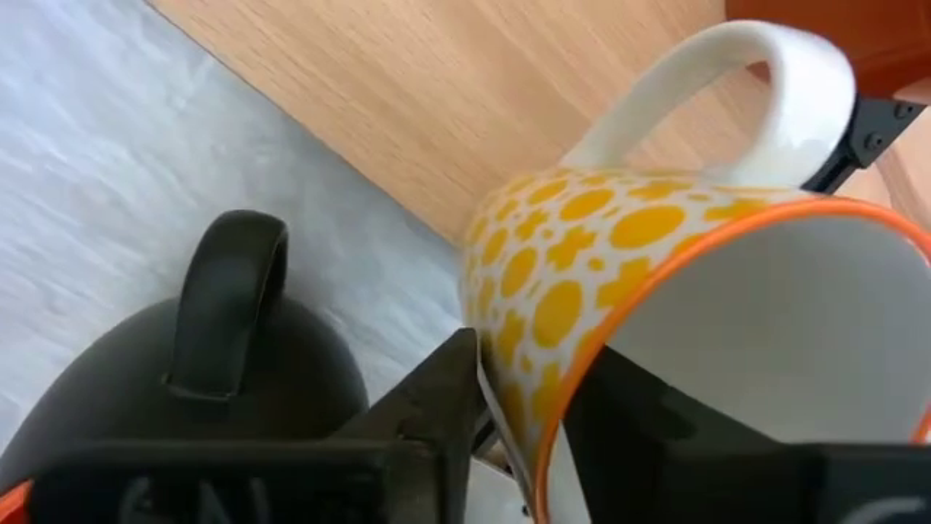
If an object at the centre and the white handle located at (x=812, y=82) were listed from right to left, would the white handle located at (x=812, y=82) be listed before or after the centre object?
Before

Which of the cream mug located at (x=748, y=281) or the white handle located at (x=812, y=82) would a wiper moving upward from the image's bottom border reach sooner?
The cream mug

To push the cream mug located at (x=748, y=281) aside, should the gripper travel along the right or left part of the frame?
Right

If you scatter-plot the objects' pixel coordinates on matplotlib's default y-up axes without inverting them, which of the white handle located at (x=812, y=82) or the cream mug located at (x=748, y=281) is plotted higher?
The cream mug

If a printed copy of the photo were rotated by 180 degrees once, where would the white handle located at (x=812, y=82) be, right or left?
Left

